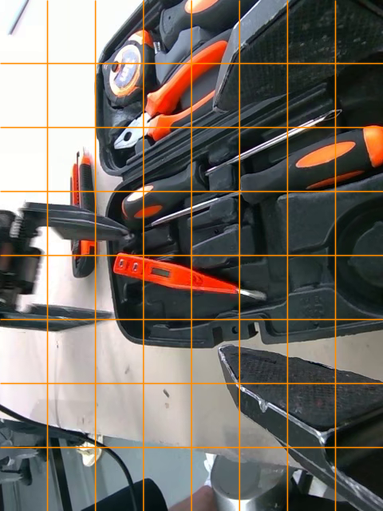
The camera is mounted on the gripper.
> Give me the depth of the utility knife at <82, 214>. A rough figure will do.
Looks like 0.24 metres.
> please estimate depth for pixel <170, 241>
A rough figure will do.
The camera is 0.25 metres from pixel <170, 241>.
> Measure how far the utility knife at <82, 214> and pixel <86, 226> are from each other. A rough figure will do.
Roughly 0.01 metres in a straight line.
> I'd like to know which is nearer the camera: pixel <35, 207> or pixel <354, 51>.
Pixel <354, 51>, by the look of it.
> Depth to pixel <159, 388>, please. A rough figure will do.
0.27 metres.
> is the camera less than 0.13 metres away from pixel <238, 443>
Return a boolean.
false
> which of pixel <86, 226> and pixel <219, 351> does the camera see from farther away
Pixel <86, 226> sits farther back.
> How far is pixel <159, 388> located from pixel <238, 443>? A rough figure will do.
Roughly 0.08 metres in a straight line.
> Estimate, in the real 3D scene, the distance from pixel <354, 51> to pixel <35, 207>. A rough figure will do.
Roughly 0.22 metres.
